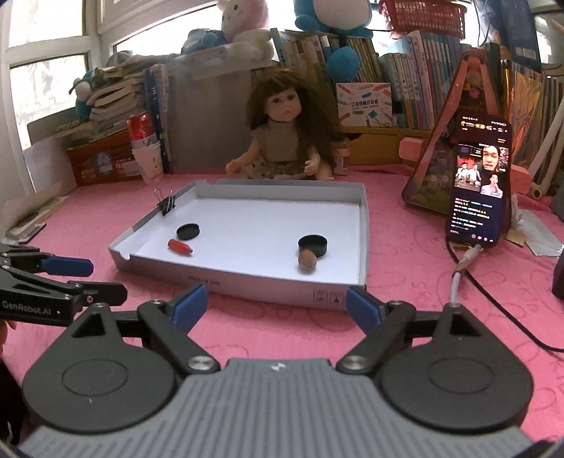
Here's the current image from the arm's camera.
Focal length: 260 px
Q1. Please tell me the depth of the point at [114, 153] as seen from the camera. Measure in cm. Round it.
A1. 64 centimetres.

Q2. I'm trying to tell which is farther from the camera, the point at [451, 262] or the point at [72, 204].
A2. The point at [72, 204].

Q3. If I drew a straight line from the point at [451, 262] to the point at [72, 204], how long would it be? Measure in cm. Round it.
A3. 85 centimetres.

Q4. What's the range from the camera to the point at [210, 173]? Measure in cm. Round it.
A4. 61 centimetres.

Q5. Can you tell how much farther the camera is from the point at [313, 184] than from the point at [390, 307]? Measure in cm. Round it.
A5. 32 centimetres.

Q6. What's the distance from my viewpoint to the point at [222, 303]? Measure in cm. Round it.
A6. 25 centimetres.

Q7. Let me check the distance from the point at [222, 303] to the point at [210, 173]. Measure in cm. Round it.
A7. 43 centimetres.

